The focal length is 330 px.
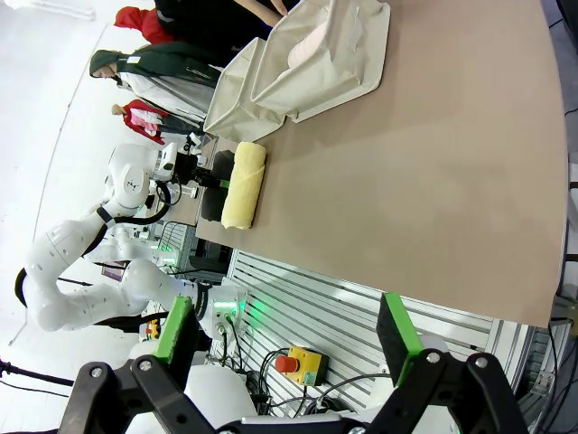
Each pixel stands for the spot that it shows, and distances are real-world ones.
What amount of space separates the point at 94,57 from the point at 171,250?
1.491 m

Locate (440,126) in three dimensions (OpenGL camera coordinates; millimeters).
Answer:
(200, 129, -392)

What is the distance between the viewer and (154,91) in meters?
1.880

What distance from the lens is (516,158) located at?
0.291 metres

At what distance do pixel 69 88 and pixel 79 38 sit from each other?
2.971ft

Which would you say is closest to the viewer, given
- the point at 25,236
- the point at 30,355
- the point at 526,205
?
the point at 526,205

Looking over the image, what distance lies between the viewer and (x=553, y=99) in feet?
0.834

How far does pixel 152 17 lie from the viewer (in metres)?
1.977

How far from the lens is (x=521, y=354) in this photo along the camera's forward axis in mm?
352

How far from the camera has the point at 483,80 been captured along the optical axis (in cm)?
33.9

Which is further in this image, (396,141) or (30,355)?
(30,355)

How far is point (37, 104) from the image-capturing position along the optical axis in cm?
354.5

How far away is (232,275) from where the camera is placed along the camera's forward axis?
118.9 centimetres

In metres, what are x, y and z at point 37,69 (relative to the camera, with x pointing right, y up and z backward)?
(-3.809, 2.329, -3.500)

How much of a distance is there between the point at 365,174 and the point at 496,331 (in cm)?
30.7

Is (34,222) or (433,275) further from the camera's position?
(34,222)

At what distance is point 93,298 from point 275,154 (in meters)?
0.637

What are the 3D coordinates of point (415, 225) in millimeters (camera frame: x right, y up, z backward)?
(160, -3, -397)

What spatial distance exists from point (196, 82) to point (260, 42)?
52.38 inches

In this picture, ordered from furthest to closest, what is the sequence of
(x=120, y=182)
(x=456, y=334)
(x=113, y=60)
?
1. (x=113, y=60)
2. (x=120, y=182)
3. (x=456, y=334)

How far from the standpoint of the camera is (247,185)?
0.786 metres

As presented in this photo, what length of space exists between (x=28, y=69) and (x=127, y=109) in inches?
86.50

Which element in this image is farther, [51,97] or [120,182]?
[51,97]
